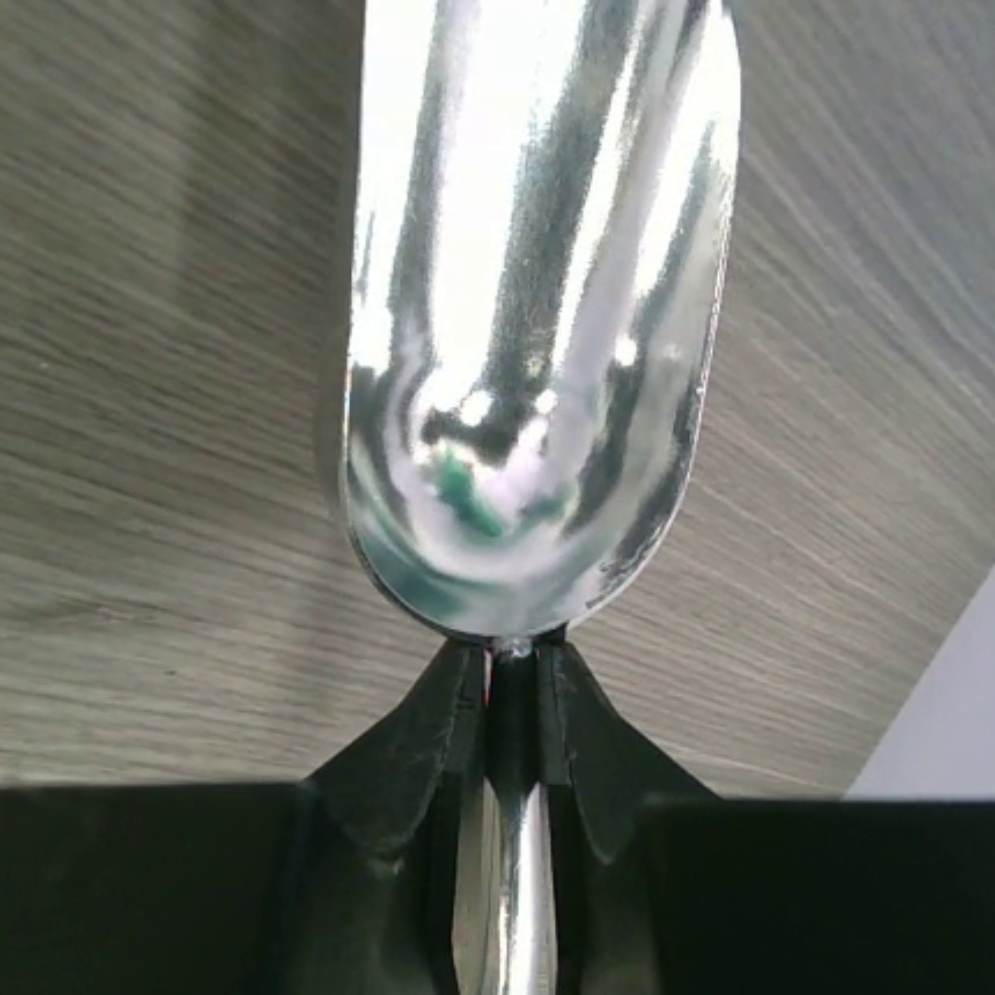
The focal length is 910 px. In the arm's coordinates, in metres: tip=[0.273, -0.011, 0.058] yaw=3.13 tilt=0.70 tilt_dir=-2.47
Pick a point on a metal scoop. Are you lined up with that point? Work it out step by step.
Metal scoop: at (551, 139)
Spot straight below the gripper: (393, 558)
Offset right in the image ≈ 0.003 m
Offset up in the image ≈ 0.078 m
Image right, in the arm's axes = (cos(yaw), sin(yaw)) = (cos(3.13), sin(3.13)) = (-1.000, 0.012)
Image up, in the arm's axes = (-sin(yaw), cos(yaw)) = (-0.012, -1.000)
Move = offset right × image right + offset up × image up = 0.003 × (-1.000, 0.012) + 0.078 × (-0.012, -1.000) = (-0.004, -0.078) m
Target = tip + move = (0.273, -0.011) + (-0.004, -0.078) = (0.269, -0.089) m
Distance to move = √((-0.004)² + (-0.078)²) = 0.078 m
Lined up (within 0.02 m)? 0.078 ≥ 0.02, so no
